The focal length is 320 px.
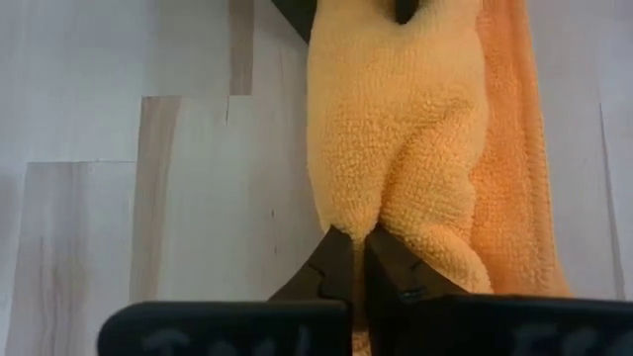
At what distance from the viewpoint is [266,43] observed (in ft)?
0.356

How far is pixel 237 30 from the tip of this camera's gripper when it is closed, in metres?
0.079

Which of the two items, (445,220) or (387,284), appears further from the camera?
(445,220)

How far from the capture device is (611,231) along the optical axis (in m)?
0.097

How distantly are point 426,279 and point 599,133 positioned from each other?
0.081 meters

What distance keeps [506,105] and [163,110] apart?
11.3 cm

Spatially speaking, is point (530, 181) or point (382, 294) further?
point (530, 181)

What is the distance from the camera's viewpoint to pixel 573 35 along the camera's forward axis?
102 millimetres

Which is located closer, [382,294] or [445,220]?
[382,294]

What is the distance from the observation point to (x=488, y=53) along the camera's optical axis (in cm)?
10.4

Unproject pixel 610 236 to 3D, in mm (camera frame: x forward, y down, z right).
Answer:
(97, 18, 90)

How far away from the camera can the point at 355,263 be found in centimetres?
8.8

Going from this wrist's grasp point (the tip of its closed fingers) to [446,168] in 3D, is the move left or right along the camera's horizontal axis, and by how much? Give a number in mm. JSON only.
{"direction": "right", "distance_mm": 25}

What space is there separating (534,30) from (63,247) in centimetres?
17.1

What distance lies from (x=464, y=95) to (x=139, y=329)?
0.314 feet

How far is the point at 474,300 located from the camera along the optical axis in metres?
0.038

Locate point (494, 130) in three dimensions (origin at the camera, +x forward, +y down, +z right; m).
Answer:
(0.101, -0.016, 0.056)

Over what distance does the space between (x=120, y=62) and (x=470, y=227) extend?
127 mm

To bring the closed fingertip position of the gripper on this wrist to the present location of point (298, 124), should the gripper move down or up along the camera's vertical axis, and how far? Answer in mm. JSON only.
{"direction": "up", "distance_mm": 37}

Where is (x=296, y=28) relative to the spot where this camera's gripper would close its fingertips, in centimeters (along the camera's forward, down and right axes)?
(0.0, -7.0, -1.8)

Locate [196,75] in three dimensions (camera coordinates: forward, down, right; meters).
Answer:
(0.109, -0.035, -0.041)

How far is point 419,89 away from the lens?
0.303 ft

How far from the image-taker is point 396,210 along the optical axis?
0.299 feet

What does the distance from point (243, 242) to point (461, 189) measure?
6.8 cm

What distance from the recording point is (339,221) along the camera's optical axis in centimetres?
9.0
